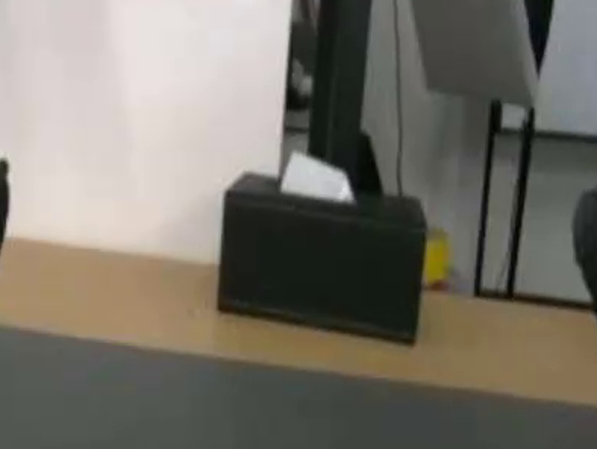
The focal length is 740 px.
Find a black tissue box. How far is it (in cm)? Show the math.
Location: (306, 260)
Edges: (221, 241), (421, 273)
Size in the image = sqrt((421 - 221)**2 + (273 - 241)**2) = 203 px
Physical size ~ 18.9 cm
Distance = focal length * physical size / size in the image = 740 * 18.9 / 203 = 68.9 cm
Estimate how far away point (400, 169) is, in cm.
286.5
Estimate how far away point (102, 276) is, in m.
0.777
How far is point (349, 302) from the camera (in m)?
0.694
